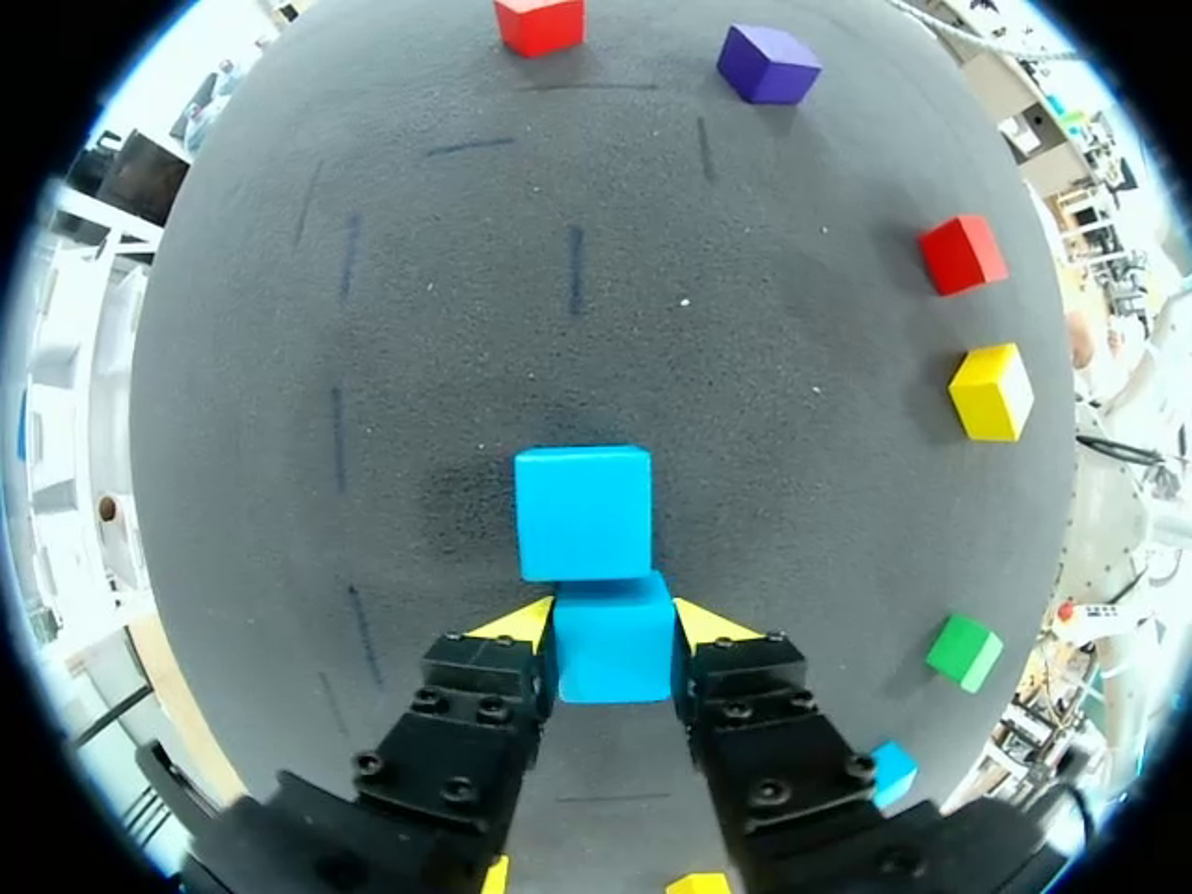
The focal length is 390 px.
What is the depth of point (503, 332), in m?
0.111
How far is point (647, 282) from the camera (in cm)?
11.3
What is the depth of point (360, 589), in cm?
11.3
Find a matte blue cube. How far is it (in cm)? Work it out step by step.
Position in the image: (582, 498)
Edges: (516, 513), (650, 513)
Apparent span = 650 - 516 = 134 px
Actual span ≈ 3.0 cm
Distance = focal length · actual span / apparent span = 390 · 3.0 / 134 = 8.7 cm
